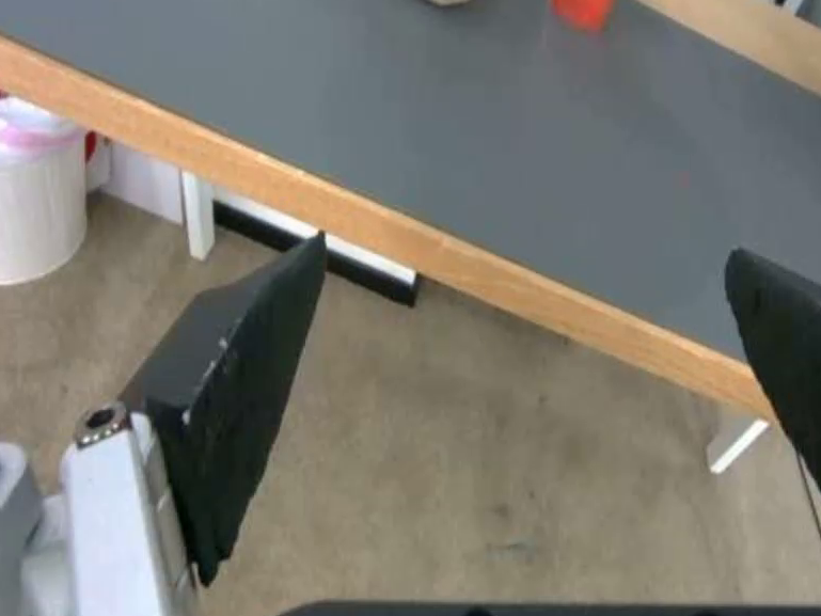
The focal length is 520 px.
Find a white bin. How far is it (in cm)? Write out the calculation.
Position in the image: (27, 202)
Endpoints: (29, 159), (29, 280)
Span in the image = 280 - 159 = 121 px
Actual span ≈ 21.5 cm
Depth = focal length × actual span / span in the image = 520 × 21.5 / 121 = 92.4 cm
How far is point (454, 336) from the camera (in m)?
1.228
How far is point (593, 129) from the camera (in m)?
0.363
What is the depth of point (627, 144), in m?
0.367
